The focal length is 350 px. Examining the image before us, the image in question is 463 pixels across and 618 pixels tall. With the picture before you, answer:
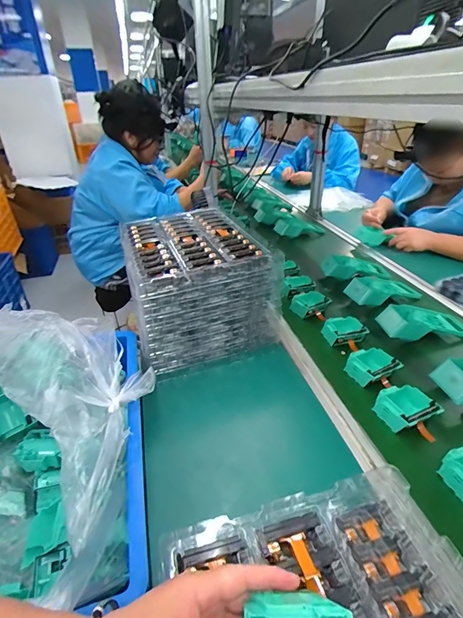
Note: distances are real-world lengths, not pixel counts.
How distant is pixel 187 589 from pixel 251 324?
0.485 m

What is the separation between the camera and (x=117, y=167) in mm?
1393

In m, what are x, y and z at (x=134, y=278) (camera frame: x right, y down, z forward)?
(-0.174, -0.055, 0.619)

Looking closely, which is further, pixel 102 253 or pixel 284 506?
pixel 102 253

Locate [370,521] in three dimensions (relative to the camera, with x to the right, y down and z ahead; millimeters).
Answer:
(154, 235, 383)

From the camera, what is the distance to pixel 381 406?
575 millimetres

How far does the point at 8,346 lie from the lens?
592 mm

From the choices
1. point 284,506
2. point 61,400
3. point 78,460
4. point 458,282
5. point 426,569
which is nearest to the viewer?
point 426,569

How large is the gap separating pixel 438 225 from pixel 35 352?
1223 millimetres

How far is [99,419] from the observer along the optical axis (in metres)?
0.540

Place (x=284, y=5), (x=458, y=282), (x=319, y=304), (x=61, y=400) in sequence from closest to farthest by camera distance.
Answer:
(x=61, y=400) → (x=319, y=304) → (x=458, y=282) → (x=284, y=5)

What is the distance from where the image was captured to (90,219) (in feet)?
4.803

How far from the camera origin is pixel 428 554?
0.338 m

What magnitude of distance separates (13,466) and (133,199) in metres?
1.077

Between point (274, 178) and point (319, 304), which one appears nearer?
point (319, 304)

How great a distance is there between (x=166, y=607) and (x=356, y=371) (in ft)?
1.642

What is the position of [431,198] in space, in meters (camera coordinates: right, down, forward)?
(0.716, -0.397, 1.239)

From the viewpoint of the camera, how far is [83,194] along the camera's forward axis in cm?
138.6

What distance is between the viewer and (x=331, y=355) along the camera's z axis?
744mm

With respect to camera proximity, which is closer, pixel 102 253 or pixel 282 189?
pixel 102 253

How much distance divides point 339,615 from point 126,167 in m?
1.526

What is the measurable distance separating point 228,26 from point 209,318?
45.05 inches

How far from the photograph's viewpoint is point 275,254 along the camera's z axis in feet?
2.155
